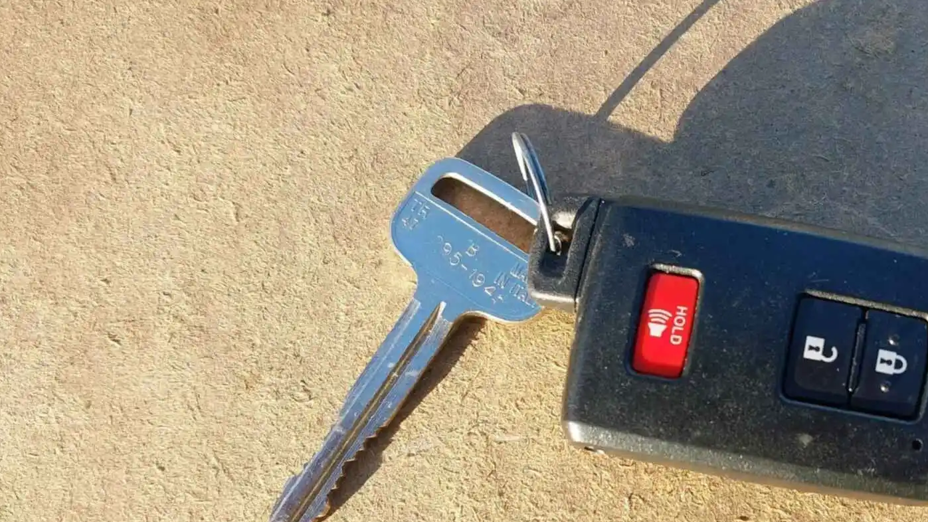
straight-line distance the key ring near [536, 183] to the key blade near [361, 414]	2.0 inches.
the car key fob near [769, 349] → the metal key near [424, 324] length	2.5 inches.
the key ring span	0.8 inches.
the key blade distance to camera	6.8 inches.
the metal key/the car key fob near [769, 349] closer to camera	The car key fob.
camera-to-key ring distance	6.2 inches.
